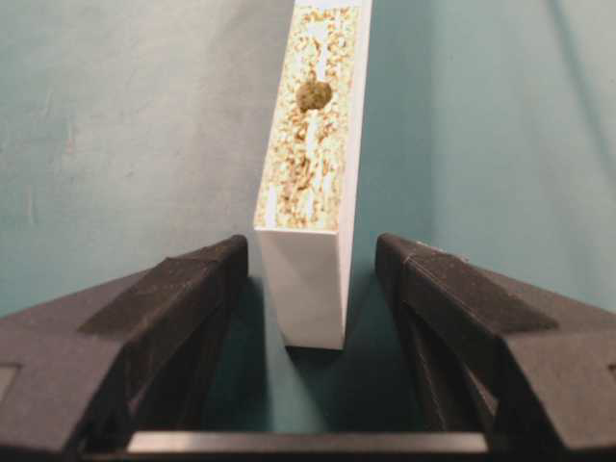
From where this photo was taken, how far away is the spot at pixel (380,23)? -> About 7.5 inches.
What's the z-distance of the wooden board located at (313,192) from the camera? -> About 4.4 inches.
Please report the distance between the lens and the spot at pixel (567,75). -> About 6.8 inches.
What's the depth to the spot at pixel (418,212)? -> About 6.0 inches.
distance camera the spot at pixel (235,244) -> About 5.6 inches.
